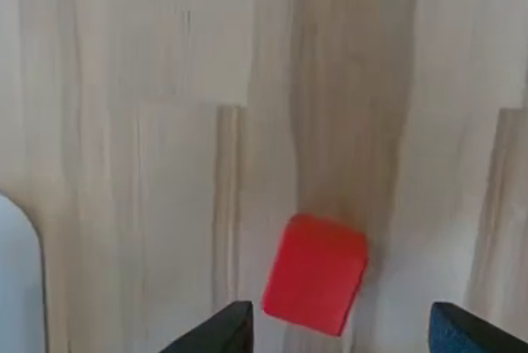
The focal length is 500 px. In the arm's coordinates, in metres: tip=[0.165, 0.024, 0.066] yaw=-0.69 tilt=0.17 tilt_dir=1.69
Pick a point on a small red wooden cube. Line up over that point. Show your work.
Small red wooden cube: pixel (313, 274)
Spot straight below the gripper: (356, 260)
Offset right in the image ~ -0.015 m
Offset up in the image ~ -0.004 m
Image right, in the arm's axes = (cos(yaw), sin(yaw)) = (cos(-0.69), sin(-0.69)) = (0.771, -0.637)
Image up, in the arm's axes = (-sin(yaw), cos(yaw)) = (0.637, 0.771)
Move = offset right * image right + offset up * image up = -0.015 * (0.771, -0.637) + (-0.004) * (0.637, 0.771) = (-0.014, 0.006) m
New position = tip + move = (0.165, 0.024) + (-0.014, 0.006) = (0.151, 0.030) m
Distance to move = sqrt((-0.014)**2 + 0.006**2) = 0.015 m
Lined up before moving (within 0.02 m)? 0.015 < 0.02, so yes
